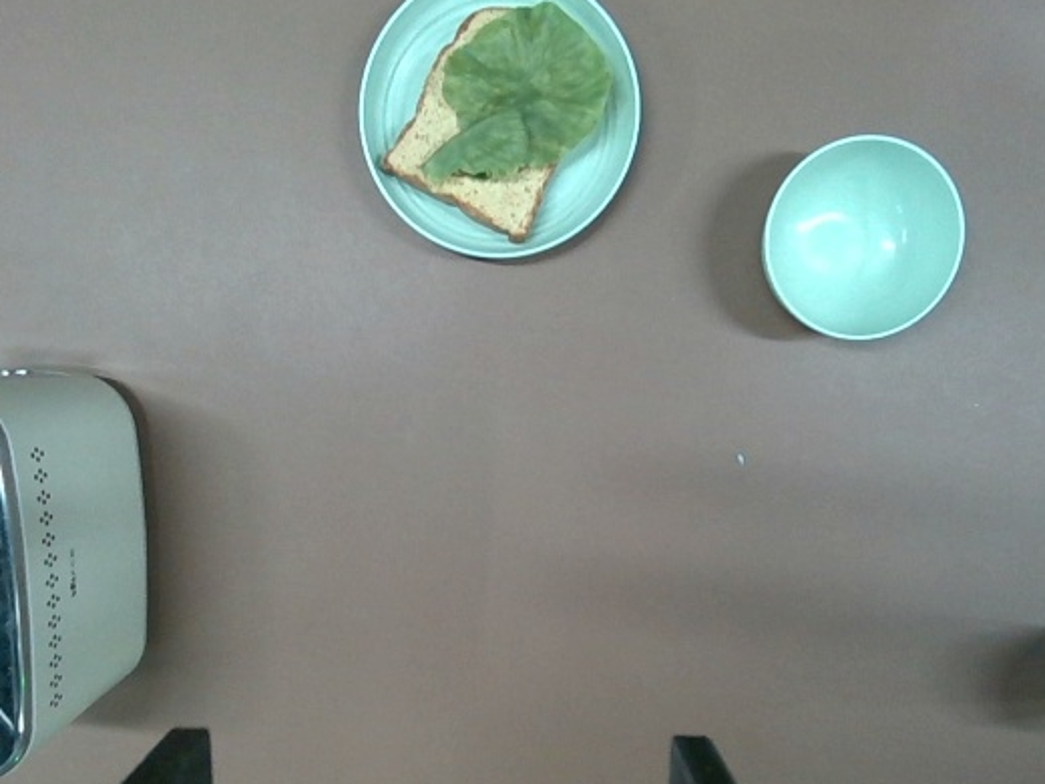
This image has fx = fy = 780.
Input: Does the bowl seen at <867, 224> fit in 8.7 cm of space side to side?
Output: No.
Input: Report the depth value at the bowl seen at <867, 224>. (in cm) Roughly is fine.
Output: Approximately 56 cm.
